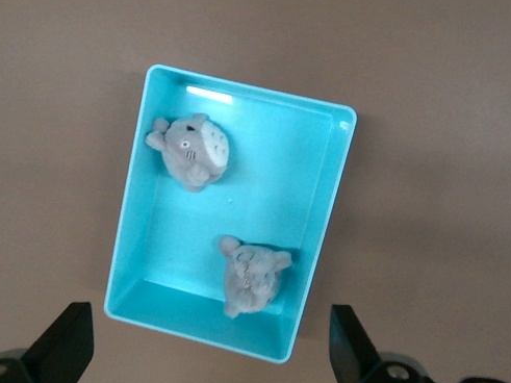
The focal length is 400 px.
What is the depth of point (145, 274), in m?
0.607
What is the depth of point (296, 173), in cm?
56.3
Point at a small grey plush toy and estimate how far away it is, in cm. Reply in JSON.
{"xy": [193, 145], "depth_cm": 49.1}
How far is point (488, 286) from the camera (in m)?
0.562
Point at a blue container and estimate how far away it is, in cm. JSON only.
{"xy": [273, 197], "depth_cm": 57.2}
